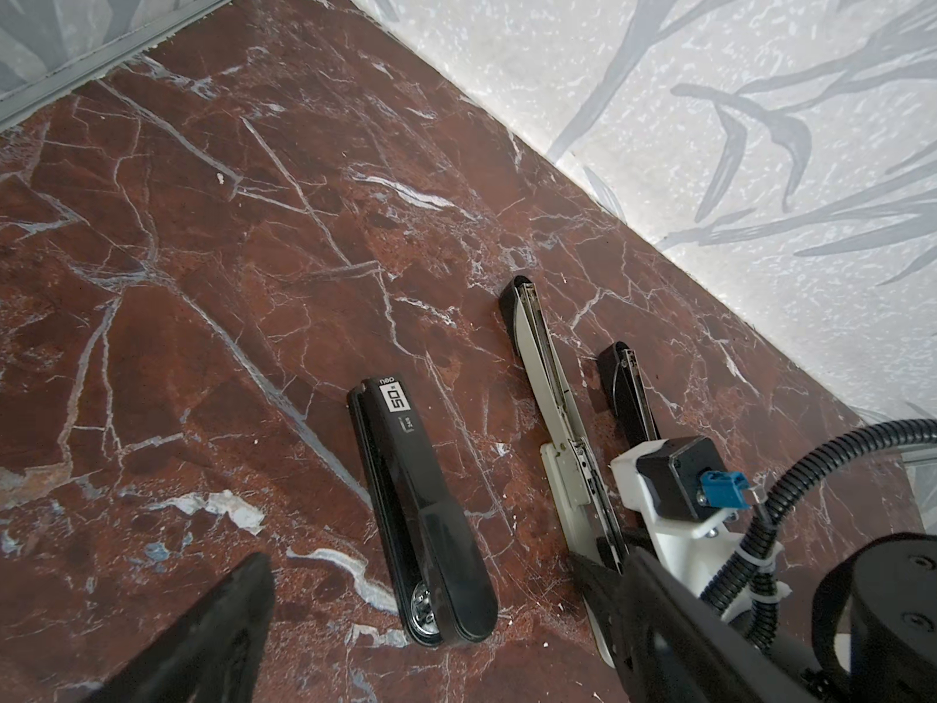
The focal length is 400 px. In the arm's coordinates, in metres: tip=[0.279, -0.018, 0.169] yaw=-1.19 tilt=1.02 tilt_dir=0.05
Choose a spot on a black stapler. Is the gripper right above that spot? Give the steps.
Black stapler: at (438, 574)
Going straight down, the gripper lands at: (309, 572)
Gap right in the picture: about 0.052 m
Gap up in the picture: about -0.002 m
Picture right, in the arm's axes = (cos(yaw), sin(yaw)) = (cos(-1.19), sin(-1.19)) = (0.372, -0.928)
Picture up, in the arm's axes = (-sin(yaw), cos(yaw)) = (0.928, 0.372)
Move = gap right * picture right + gap up * picture up = 0.052 * (0.372, -0.928) + (-0.002) * (0.928, 0.372) = (0.017, -0.049) m
Target = tip + move = (0.279, -0.018) + (0.017, -0.049) = (0.296, -0.067) m
Length of the move = sqrt(0.017^2 + (-0.049)^2) = 0.052 m
Lined up (within 0.02 m)? 0.052 >= 0.02, so no
